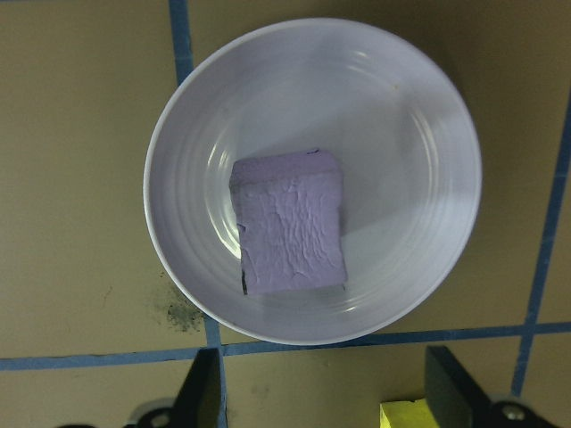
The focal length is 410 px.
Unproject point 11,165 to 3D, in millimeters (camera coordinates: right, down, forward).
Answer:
(-171, -28, 251)

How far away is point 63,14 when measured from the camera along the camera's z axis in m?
0.23

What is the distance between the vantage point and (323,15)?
23.5 centimetres

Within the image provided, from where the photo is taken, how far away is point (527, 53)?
24.9 cm

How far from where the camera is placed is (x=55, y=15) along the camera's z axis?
22.6 cm

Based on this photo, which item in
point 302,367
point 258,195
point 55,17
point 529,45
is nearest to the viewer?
point 258,195

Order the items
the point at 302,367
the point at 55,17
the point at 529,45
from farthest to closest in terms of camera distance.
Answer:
1. the point at 302,367
2. the point at 529,45
3. the point at 55,17

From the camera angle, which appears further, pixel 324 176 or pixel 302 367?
pixel 302 367

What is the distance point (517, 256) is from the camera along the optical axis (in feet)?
0.97

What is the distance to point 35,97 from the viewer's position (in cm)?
23.9

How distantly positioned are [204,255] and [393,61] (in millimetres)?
163

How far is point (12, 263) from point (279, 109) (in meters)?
0.20

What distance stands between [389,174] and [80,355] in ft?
0.83

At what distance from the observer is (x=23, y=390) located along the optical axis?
0.31 m

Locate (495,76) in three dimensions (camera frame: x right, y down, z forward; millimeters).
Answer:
(126, -83, 252)

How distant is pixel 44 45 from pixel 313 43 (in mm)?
151

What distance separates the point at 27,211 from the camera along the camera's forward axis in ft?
0.86

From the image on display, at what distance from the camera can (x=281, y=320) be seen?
0.921ft

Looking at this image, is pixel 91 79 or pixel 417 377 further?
pixel 417 377

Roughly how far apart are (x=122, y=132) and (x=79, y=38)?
55mm

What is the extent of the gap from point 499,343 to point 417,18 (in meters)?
0.25

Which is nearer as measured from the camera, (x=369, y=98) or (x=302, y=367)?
(x=369, y=98)

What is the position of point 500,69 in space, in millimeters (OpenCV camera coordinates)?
(128, -87, 251)
